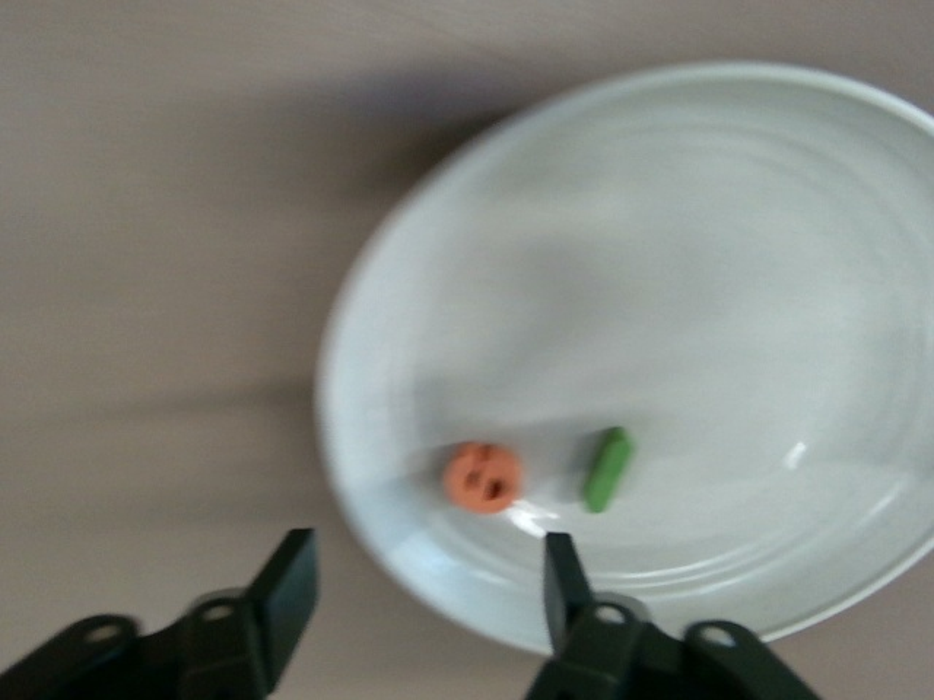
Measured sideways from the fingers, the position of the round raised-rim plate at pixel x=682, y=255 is 7.1 cm to the right.
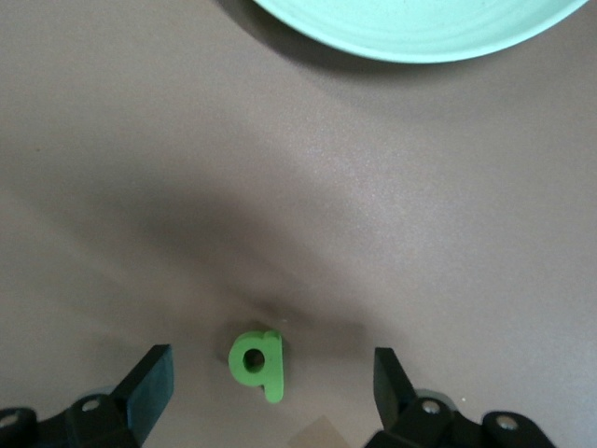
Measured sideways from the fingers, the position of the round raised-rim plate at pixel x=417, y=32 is 6.1 cm to the right.
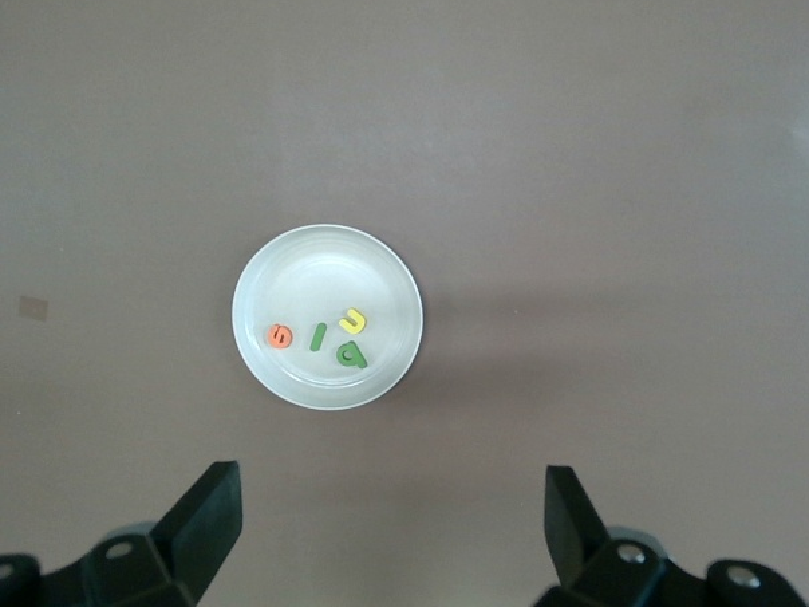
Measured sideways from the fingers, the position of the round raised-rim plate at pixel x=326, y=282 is 9.9 cm to the left.
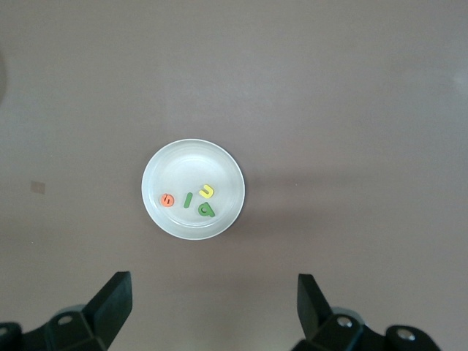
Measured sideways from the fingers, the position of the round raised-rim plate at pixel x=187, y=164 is 8.0 cm to the left.
